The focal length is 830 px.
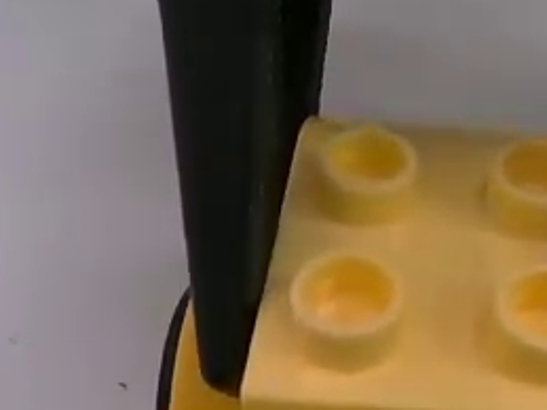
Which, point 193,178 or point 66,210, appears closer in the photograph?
point 193,178

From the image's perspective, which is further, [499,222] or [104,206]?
[104,206]

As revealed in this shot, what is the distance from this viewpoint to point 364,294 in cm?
7.4

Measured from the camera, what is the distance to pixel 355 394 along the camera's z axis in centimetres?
6.7

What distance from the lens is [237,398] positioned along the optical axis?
7.8 centimetres

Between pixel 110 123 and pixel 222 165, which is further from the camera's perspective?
pixel 110 123

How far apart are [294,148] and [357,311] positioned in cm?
2.1

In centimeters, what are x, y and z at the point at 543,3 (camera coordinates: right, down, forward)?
(6.4, -4.8, 19.4)

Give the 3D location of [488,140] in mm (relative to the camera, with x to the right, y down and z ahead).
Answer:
(23, -7, 85)

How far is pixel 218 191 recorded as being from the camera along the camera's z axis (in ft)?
0.24

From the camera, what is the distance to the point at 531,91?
0.17 m

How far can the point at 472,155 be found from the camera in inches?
3.32

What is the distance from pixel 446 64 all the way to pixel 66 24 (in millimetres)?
85

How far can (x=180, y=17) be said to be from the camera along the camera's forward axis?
7.2cm

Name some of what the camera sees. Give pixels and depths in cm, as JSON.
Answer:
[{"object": "yellow blocks", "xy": [450, 360], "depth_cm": 6.8}]

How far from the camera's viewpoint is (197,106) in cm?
7.2

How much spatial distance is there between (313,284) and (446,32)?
12.6 centimetres

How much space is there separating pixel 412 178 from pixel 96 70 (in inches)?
4.52
